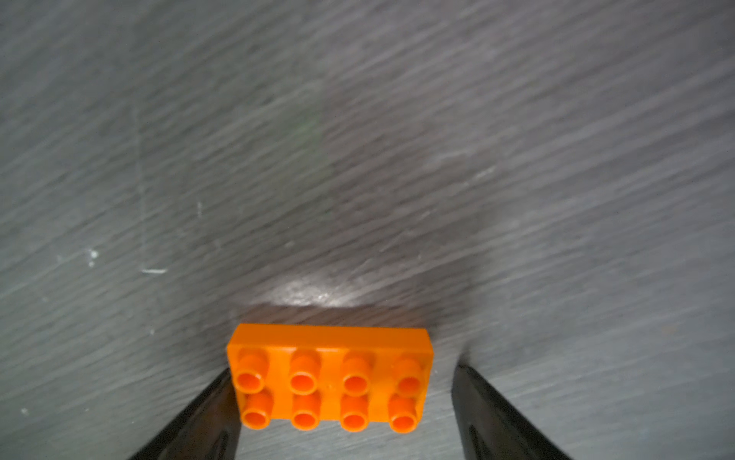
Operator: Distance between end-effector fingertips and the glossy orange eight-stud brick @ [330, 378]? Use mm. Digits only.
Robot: 21
